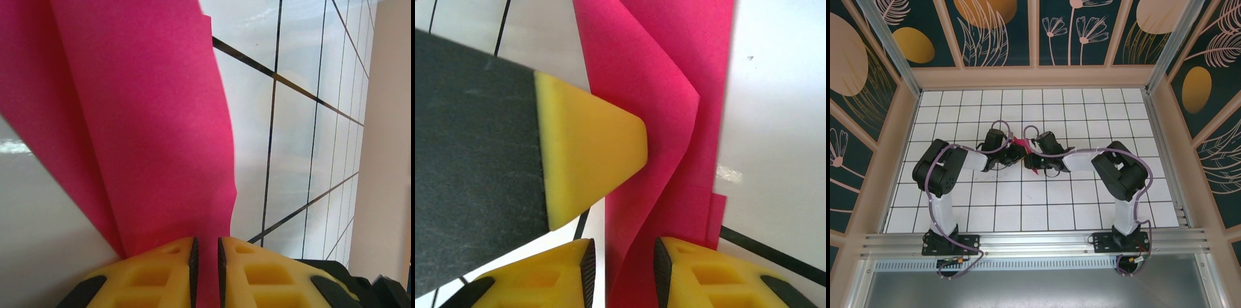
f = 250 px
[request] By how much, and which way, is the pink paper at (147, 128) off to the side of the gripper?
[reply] About 1.9cm left.
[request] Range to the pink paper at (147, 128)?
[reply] It's about 7.8cm away.
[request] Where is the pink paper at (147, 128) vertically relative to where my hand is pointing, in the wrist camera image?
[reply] About 4.5cm up.
